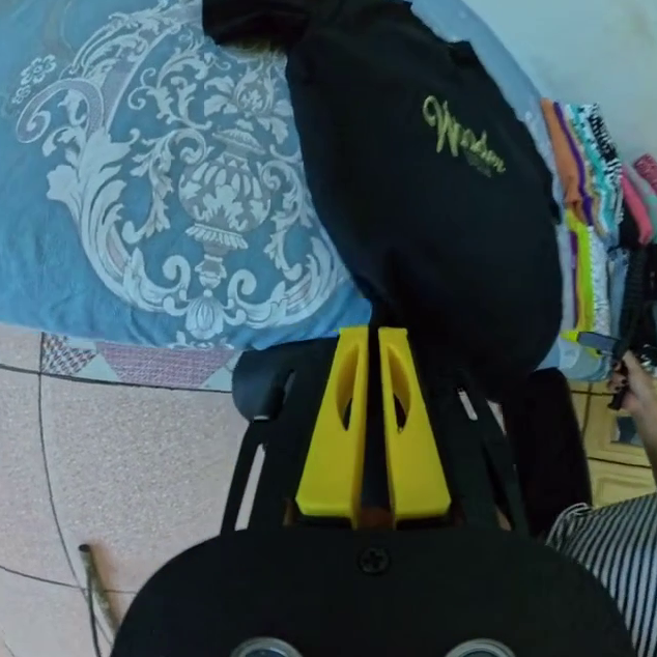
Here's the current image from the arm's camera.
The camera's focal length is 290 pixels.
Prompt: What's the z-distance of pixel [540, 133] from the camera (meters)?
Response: about 0.802 m

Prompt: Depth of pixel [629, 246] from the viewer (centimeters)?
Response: about 100.8 cm

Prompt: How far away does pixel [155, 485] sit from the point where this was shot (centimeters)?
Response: about 82.8 cm

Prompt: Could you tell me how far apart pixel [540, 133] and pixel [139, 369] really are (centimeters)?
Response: about 169.3 cm

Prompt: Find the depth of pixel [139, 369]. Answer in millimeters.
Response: about 831 mm

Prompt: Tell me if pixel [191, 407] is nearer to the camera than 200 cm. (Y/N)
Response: Y

